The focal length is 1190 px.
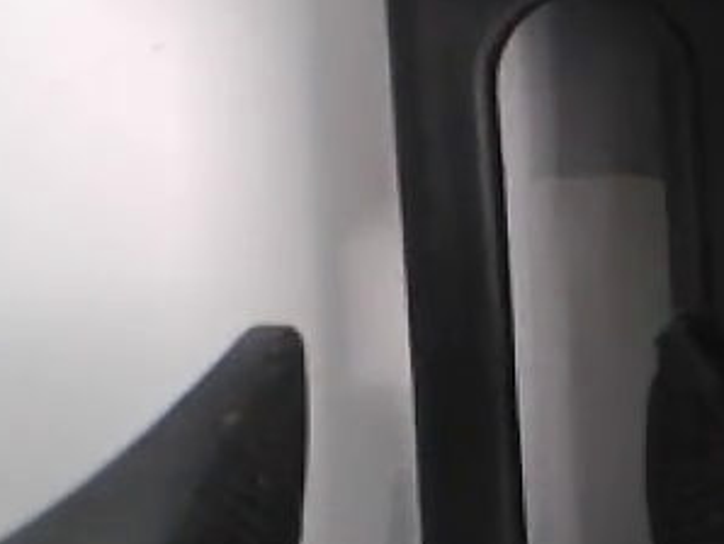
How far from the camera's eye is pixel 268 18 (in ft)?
0.602

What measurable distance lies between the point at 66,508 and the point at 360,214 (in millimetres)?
106

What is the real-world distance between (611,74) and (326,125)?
1.78 inches

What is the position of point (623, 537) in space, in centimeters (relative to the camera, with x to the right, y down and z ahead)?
(4.2, 4.2, 19.3)

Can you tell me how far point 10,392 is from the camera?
7.71 inches

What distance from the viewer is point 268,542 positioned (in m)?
0.103

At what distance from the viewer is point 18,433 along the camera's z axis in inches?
7.74

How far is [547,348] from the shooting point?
0.623 ft

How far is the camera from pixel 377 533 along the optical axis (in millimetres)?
195

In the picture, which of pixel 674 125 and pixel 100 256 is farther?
pixel 100 256

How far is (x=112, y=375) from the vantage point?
19.4cm

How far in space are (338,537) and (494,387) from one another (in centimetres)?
5.5

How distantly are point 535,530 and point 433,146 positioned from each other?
74 mm

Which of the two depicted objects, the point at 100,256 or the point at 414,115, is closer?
the point at 414,115

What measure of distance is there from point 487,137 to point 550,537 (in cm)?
7.5

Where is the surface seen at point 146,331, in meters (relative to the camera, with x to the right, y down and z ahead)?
(-0.033, 0.009, 0.192)

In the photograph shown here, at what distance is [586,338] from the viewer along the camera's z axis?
18.9 cm

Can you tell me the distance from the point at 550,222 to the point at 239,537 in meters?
0.107

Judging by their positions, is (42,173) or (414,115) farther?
(42,173)

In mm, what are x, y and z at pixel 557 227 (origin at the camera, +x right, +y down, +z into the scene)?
(31, -7, 187)

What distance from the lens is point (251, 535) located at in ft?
0.314
